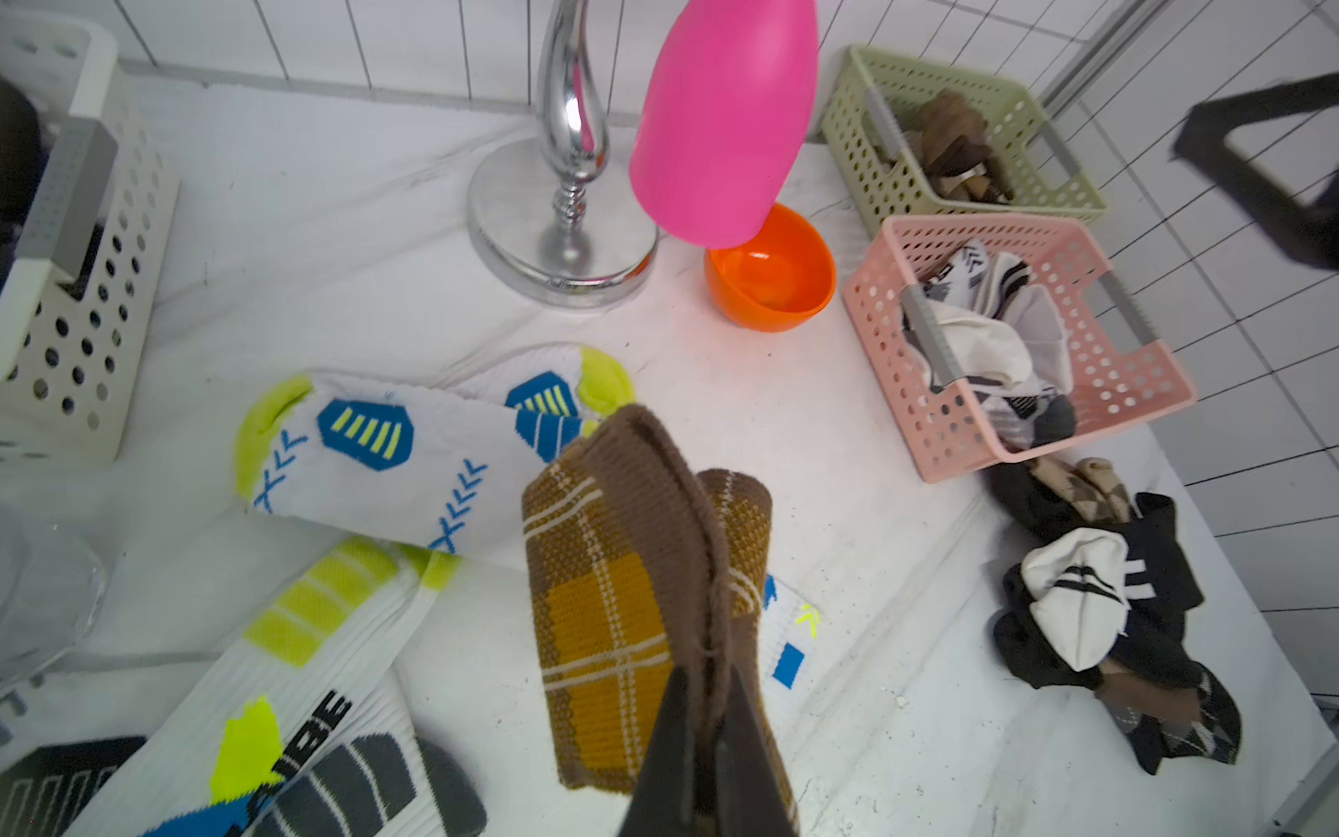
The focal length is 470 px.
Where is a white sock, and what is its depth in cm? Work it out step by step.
Pixel: (295, 678)
Edges: (220, 658), (323, 752)
Size in the image = √((323 − 220)² + (752 − 658)²) = 139 px
Actual size ≈ 5.7 cm
Depth = focal length × actual size / size in the image = 470 × 5.7 / 139 = 19.3 cm
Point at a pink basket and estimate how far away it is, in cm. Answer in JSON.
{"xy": [1132, 388], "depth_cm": 47.6}
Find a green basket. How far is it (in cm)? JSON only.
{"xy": [858, 106], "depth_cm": 49.7}
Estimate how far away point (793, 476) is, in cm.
36.3
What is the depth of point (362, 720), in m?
0.223
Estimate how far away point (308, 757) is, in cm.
20.2
